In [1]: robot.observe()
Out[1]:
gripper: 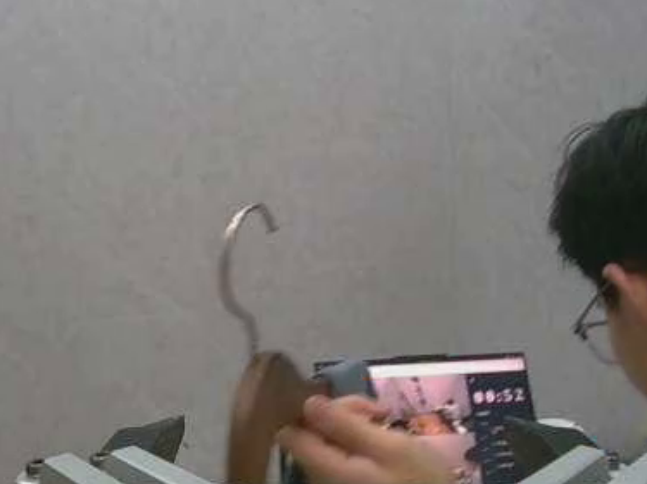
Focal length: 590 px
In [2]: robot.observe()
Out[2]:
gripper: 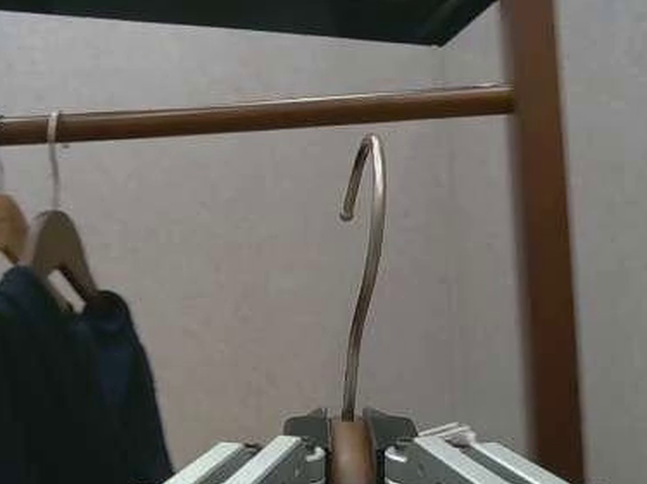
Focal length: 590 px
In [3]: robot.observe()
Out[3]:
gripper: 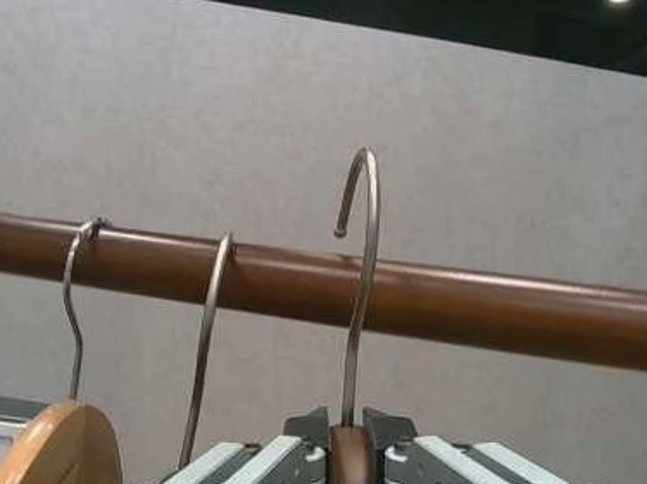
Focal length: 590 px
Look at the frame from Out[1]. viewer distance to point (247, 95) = 1.03 meters
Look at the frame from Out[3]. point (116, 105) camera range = 1.16 meters
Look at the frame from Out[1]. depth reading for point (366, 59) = 1.05 meters
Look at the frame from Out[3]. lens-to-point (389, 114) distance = 1.17 meters
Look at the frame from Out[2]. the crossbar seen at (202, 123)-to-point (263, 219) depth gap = 1.64 meters
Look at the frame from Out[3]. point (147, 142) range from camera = 1.16 meters
